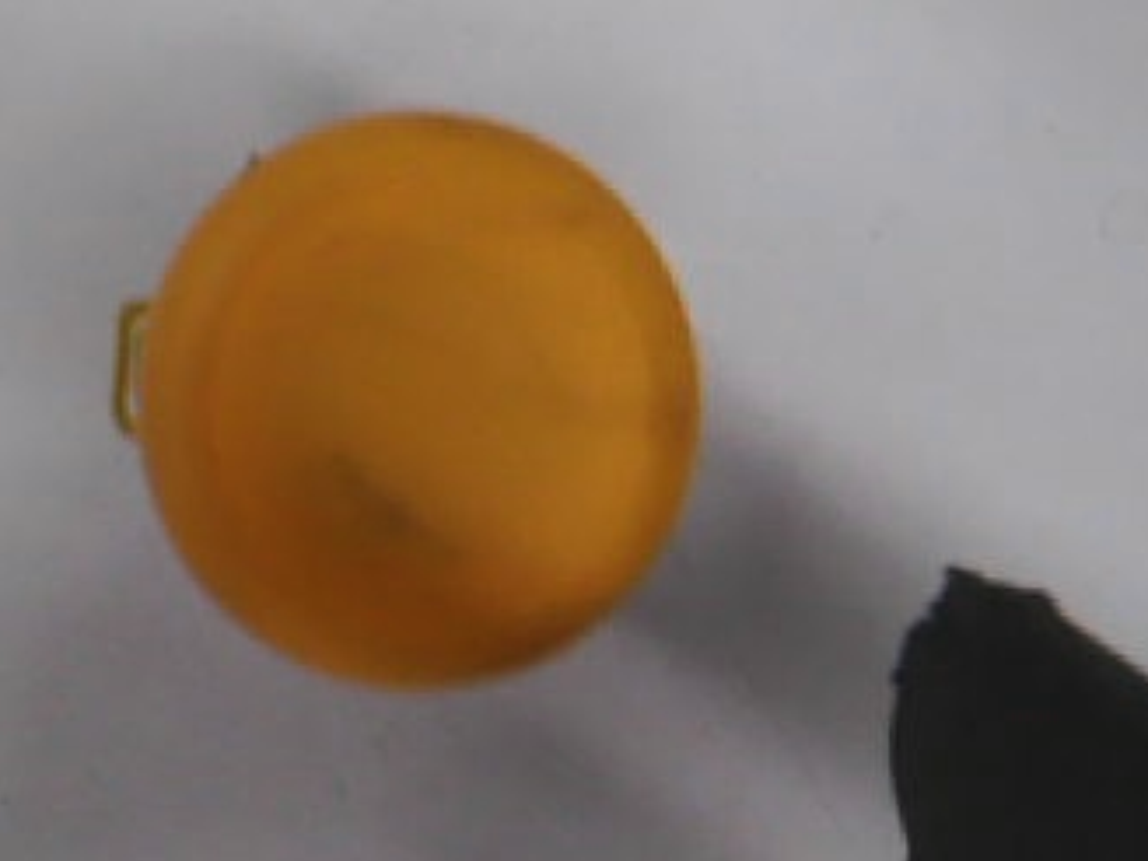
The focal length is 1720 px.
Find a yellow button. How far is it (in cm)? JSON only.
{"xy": [425, 376], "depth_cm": 11.4}
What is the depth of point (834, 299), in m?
0.196
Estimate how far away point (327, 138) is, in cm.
11.7
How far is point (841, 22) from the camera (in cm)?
19.5
